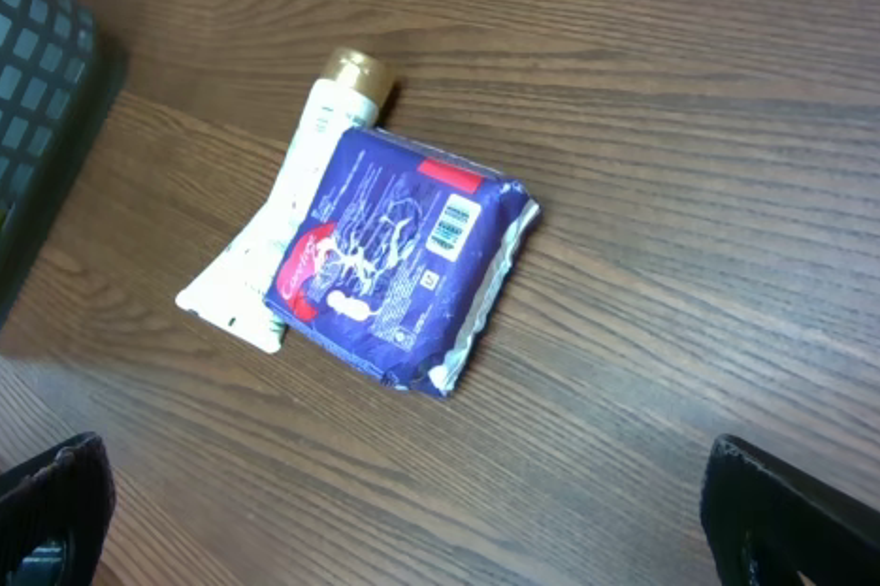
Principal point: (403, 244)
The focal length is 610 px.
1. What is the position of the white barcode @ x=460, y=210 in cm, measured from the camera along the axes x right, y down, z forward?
(3.1, -1.8, 32.6)
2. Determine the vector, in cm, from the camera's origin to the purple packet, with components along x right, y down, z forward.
(-0.3, 0.9, 33.6)
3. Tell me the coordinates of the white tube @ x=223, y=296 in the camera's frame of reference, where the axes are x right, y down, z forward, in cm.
(-12.2, 3.6, 41.6)
